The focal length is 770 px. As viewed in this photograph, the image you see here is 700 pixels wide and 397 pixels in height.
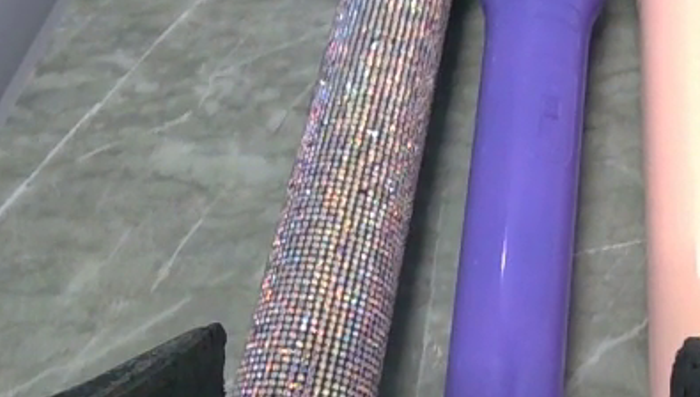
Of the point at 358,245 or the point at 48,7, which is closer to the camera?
the point at 358,245

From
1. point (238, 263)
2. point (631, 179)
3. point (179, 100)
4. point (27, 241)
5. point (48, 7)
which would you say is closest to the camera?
point (631, 179)

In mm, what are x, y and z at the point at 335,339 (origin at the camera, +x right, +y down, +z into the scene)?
(-3, 38, 207)

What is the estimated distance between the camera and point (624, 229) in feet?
0.769

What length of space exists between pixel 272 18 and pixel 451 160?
11.0cm

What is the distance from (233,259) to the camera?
0.269 meters

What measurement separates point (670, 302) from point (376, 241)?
8.4cm

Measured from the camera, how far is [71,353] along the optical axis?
265 millimetres

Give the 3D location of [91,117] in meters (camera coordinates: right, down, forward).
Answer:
(-0.099, -0.031, 0.324)

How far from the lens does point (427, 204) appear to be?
0.259 meters

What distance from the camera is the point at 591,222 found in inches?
9.40

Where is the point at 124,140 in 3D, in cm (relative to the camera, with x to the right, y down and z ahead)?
(-8.4, -2.1, 31.3)

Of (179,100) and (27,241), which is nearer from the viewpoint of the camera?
(27,241)

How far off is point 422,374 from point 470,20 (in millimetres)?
144

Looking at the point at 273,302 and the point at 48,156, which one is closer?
the point at 273,302

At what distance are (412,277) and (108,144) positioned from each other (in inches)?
5.41

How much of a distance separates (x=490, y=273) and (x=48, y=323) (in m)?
0.156

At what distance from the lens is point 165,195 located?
29.2cm

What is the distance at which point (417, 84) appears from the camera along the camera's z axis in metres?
0.250

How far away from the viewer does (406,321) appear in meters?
0.237

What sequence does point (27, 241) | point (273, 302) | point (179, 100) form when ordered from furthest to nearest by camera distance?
point (179, 100) > point (27, 241) > point (273, 302)

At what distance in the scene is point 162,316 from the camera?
10.37 inches

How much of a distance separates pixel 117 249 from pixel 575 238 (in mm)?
159
